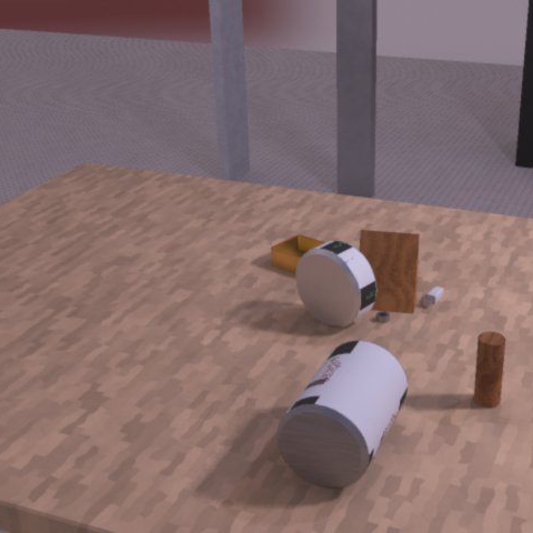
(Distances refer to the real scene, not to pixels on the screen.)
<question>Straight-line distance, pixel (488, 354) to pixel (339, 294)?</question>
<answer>18.7 cm.</answer>
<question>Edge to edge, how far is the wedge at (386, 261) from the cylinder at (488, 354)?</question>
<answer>16.3 cm.</answer>
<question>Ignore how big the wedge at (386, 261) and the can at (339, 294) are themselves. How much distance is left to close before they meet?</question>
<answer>1.7 cm.</answer>
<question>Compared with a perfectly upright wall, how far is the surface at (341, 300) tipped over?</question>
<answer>0°.</answer>
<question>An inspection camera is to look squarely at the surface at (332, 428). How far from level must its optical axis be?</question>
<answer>0°.</answer>
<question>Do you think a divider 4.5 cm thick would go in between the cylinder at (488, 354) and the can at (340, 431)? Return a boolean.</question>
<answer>True</answer>
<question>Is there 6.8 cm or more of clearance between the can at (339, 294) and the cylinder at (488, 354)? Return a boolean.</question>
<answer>True</answer>
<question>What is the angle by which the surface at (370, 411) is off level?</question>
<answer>53°.</answer>
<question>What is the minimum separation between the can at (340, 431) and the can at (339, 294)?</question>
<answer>12.3 cm.</answer>
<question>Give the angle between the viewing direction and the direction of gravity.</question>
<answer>65°.</answer>
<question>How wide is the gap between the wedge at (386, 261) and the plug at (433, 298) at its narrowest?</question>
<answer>0.8 cm.</answer>
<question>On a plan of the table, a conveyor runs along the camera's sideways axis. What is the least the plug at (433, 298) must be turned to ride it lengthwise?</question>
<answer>56°.</answer>
